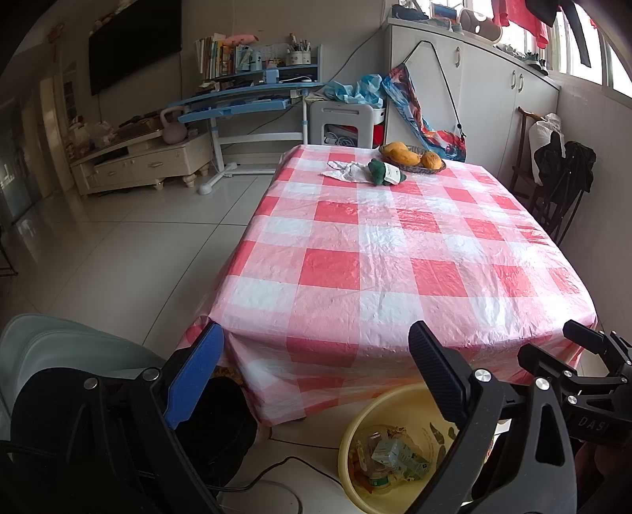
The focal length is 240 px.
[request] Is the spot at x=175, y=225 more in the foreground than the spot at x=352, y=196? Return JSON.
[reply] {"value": false}
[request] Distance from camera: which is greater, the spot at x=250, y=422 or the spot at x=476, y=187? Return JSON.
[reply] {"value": "spot at x=476, y=187"}
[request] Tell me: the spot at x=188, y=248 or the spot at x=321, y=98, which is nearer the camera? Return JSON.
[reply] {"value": "spot at x=188, y=248"}
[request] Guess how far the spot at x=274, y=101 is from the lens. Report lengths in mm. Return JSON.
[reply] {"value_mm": 856}
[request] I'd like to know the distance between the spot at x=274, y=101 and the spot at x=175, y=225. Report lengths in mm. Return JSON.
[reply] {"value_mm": 747}
